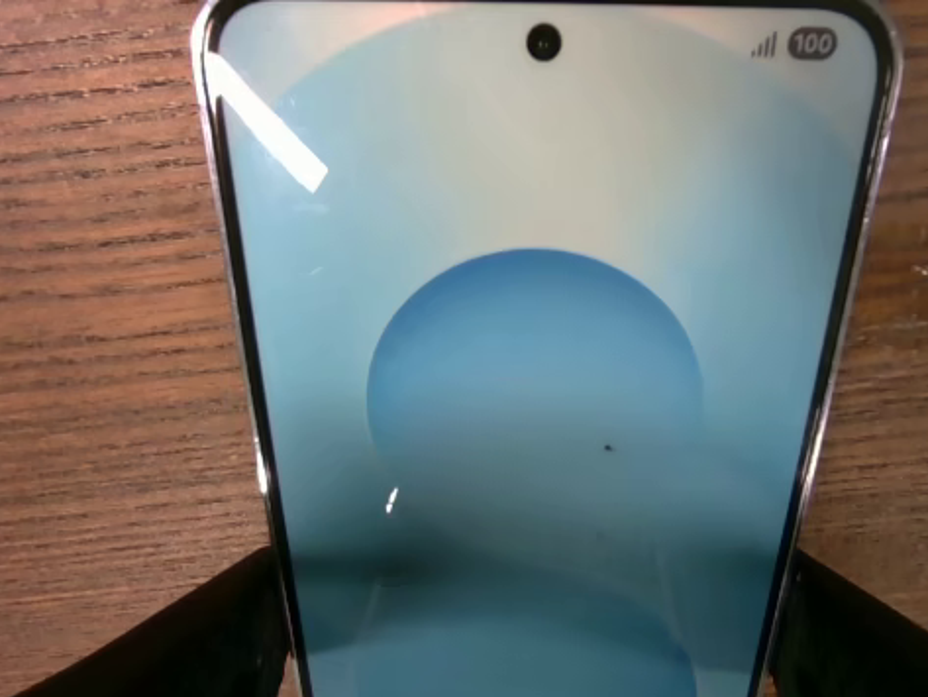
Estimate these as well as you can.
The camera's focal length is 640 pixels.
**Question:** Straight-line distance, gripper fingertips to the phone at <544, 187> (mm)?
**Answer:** My estimate: 58 mm.

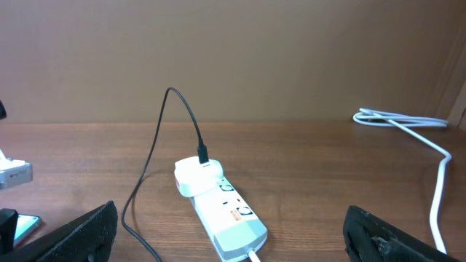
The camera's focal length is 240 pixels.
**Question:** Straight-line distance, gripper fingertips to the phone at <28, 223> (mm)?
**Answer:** My estimate: 371 mm.

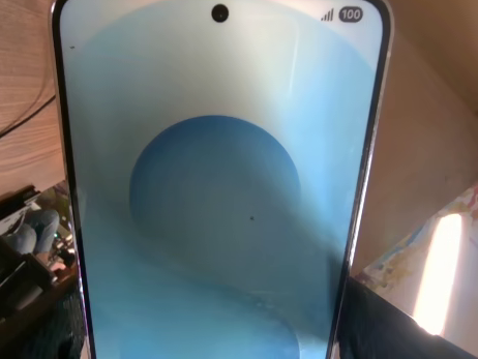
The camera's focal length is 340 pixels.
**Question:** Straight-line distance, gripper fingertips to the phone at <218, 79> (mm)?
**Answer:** My estimate: 59 mm.

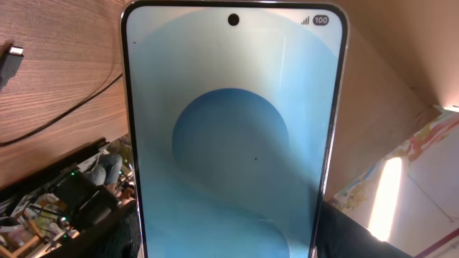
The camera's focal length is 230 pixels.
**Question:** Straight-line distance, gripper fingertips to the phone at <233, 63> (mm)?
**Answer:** My estimate: 59 mm.

